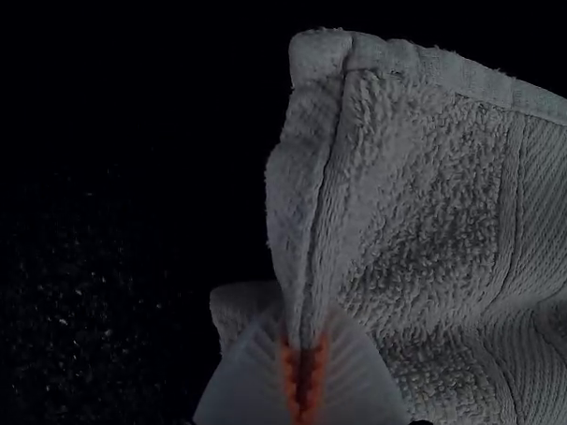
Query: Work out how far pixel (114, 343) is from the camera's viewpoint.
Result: 13.3 cm
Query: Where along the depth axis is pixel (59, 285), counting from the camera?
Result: 13.1 cm
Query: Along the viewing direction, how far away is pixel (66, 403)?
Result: 13.2 cm
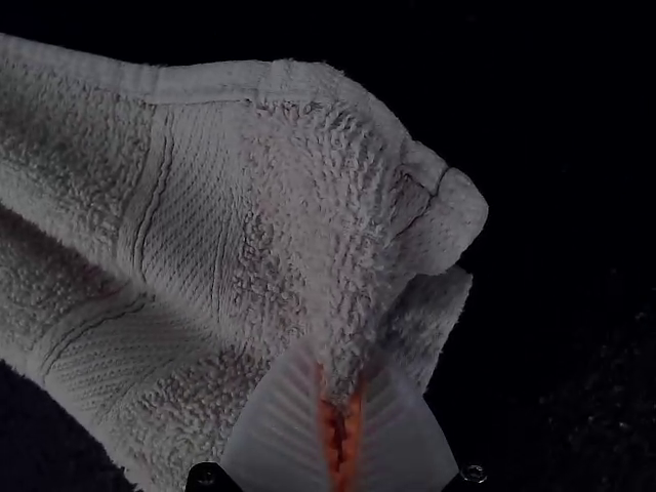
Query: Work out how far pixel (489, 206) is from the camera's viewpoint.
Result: 14.2 cm
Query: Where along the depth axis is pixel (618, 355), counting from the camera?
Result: 13.9 cm
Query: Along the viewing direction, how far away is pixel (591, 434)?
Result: 14.2 cm
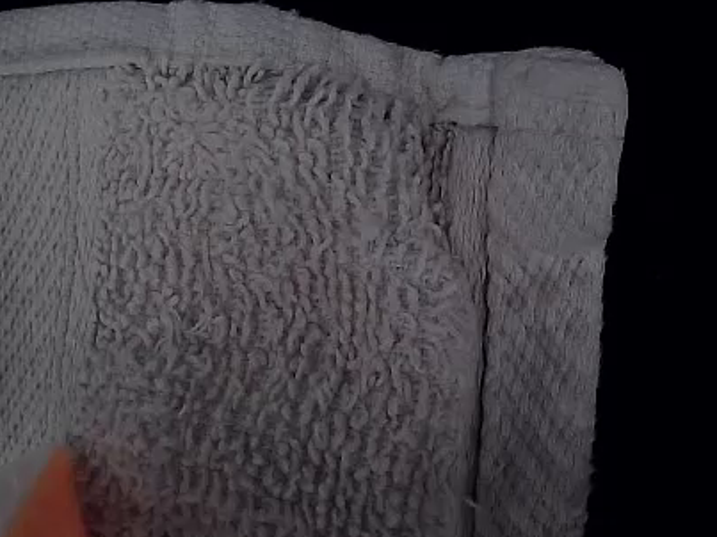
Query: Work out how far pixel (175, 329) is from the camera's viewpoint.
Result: 13.7 cm
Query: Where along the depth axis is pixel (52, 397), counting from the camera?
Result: 14.0 cm
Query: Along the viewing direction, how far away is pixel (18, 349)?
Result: 14.1 cm
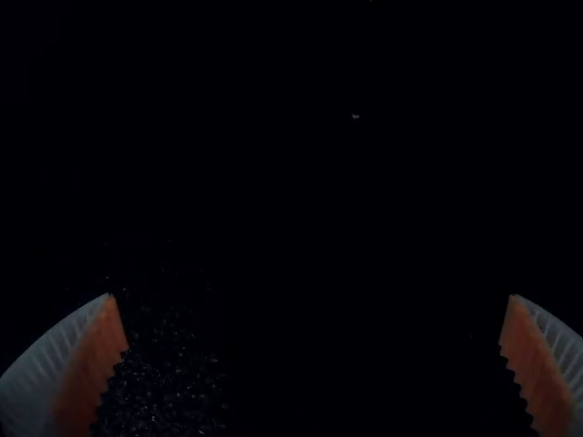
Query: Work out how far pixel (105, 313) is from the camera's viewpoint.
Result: 11.2 cm
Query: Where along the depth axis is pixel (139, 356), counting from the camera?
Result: 16.2 cm
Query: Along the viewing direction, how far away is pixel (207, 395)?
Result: 16.0 cm
